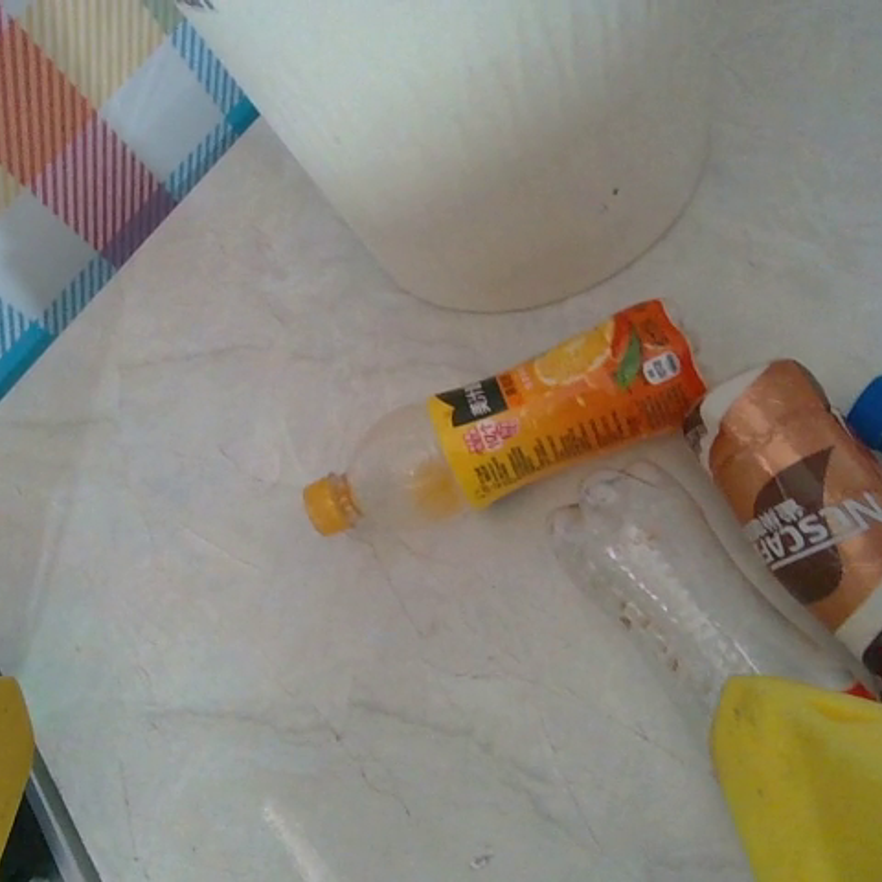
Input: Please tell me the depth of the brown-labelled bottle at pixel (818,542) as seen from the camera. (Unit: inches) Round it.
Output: 11 inches
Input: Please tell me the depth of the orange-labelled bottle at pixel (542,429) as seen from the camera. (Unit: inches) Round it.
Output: 13 inches
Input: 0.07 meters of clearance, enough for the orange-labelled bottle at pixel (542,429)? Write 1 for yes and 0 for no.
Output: 1
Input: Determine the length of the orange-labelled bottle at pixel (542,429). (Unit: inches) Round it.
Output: 8 inches
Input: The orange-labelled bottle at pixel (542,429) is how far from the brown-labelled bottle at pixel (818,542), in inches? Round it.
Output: 5 inches
